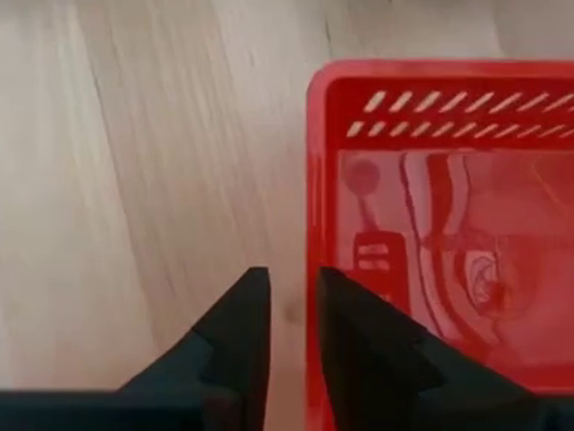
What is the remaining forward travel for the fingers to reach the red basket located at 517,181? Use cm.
6 cm in the pointing direction.

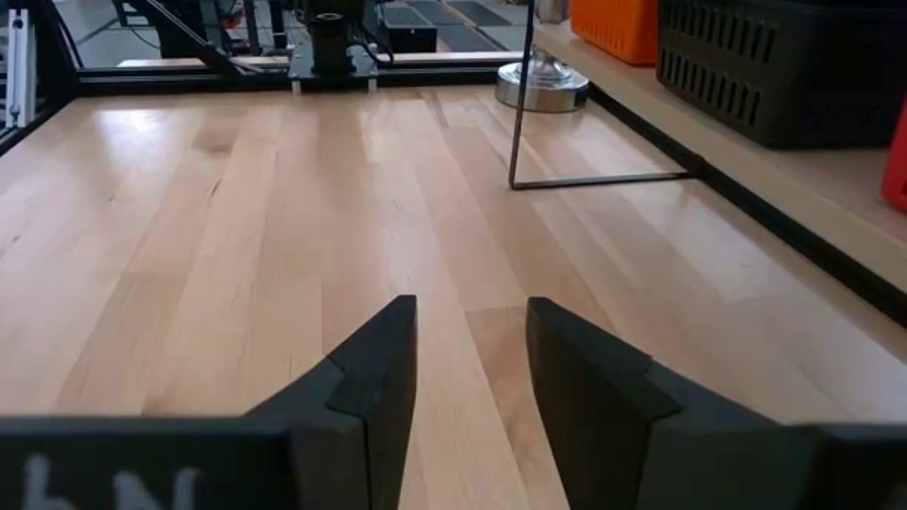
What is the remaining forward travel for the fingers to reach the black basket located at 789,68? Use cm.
9 cm in the pointing direction.

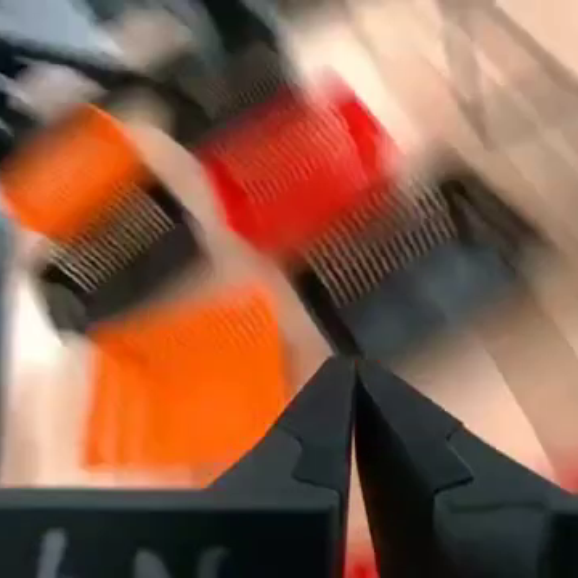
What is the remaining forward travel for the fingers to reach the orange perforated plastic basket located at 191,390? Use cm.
27 cm in the pointing direction.

